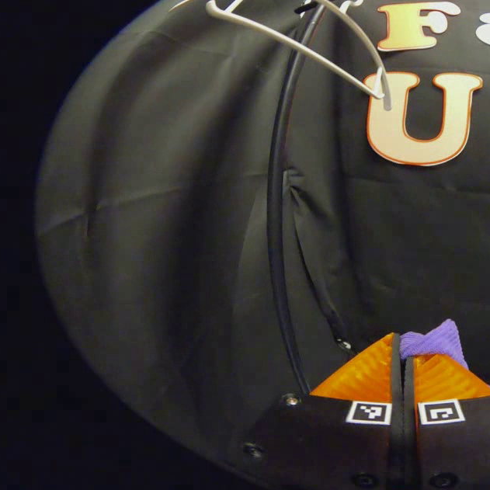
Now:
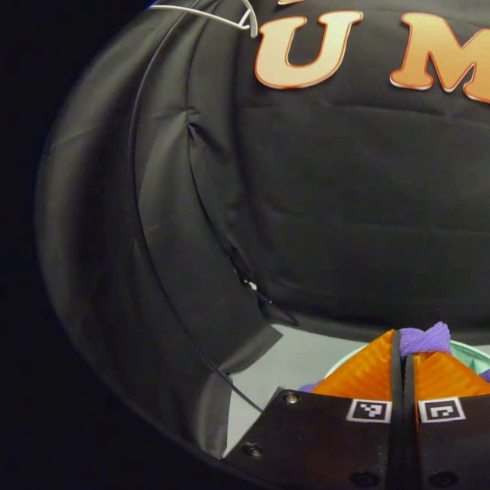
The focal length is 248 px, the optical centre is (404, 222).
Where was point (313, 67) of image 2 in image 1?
[436, 144]
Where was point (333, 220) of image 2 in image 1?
[448, 299]
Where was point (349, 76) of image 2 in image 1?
[473, 156]
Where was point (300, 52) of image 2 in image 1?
[418, 121]
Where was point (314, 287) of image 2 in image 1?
hidden
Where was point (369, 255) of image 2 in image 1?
[476, 329]
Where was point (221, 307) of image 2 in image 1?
[312, 365]
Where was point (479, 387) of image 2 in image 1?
on the gripper
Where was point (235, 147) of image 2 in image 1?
[344, 216]
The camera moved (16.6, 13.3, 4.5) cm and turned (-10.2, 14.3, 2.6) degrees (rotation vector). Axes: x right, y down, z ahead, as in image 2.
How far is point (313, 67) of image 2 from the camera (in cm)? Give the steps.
In image 1: (436, 144)
Lens distortion: too large to triangulate
Depth ~ 51.4 cm
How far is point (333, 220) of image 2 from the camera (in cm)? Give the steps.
In image 1: (448, 299)
Lens distortion: too large to triangulate
Depth ~ 70.7 cm
